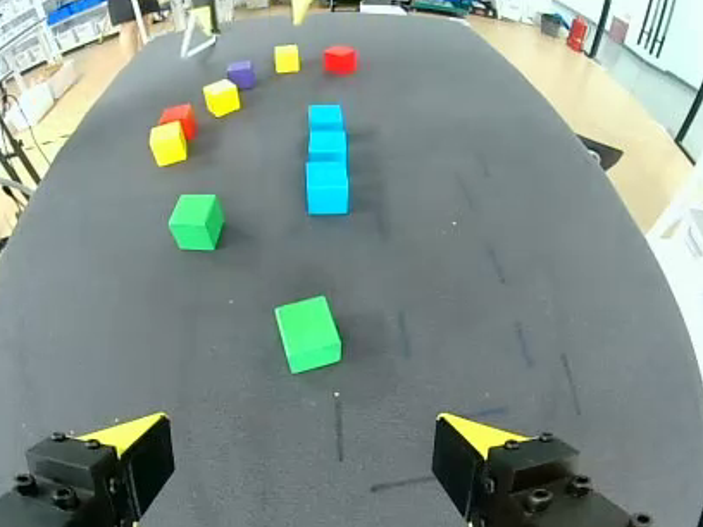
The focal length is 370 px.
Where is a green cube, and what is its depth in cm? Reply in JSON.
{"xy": [307, 326], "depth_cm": 19.7}
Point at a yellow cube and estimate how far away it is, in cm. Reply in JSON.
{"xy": [169, 136], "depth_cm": 30.3}
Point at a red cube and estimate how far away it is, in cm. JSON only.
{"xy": [342, 59], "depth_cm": 39.5}
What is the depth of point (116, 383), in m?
0.21
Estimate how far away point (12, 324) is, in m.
0.23
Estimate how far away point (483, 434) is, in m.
0.08
